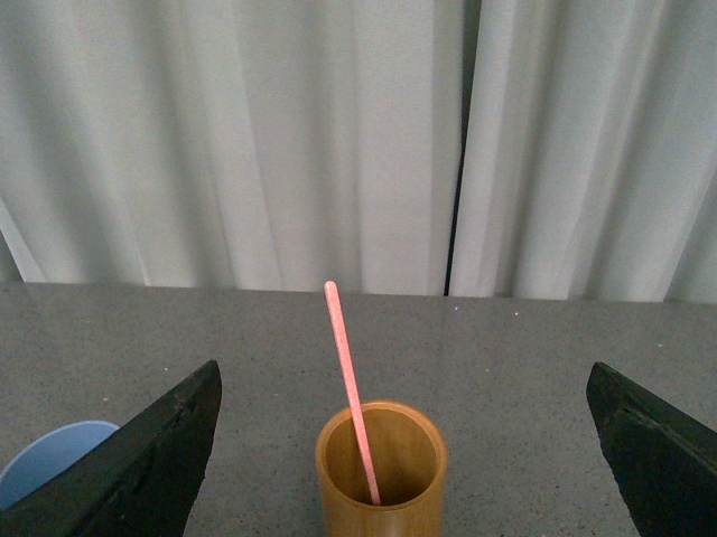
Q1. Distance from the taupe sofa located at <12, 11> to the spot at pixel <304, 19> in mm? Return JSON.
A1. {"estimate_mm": null}

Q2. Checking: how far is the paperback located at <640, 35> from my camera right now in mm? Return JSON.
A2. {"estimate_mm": null}

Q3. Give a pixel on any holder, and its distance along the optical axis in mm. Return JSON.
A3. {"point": [333, 501], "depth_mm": 256}

